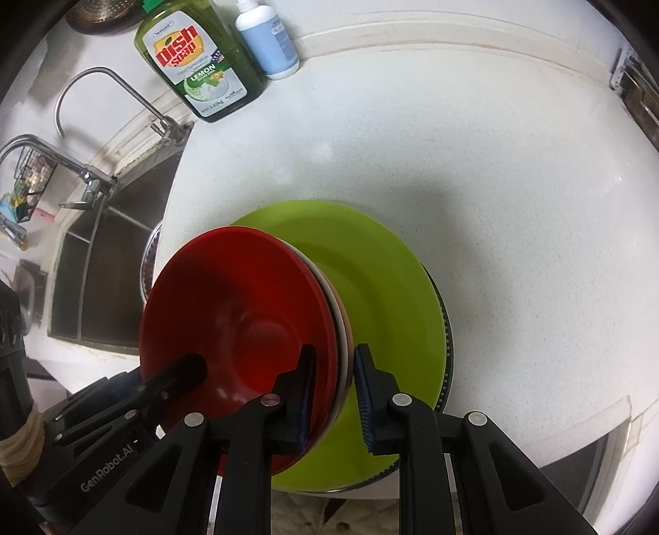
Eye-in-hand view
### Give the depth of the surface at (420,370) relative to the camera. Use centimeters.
13.7 centimeters.

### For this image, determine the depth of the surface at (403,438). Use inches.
2.4 inches.

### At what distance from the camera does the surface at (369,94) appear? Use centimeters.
22.5 centimeters.

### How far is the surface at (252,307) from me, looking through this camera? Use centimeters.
14.6 centimeters.

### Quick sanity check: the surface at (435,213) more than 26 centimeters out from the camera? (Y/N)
N.

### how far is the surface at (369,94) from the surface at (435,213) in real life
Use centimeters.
16.9 centimeters.

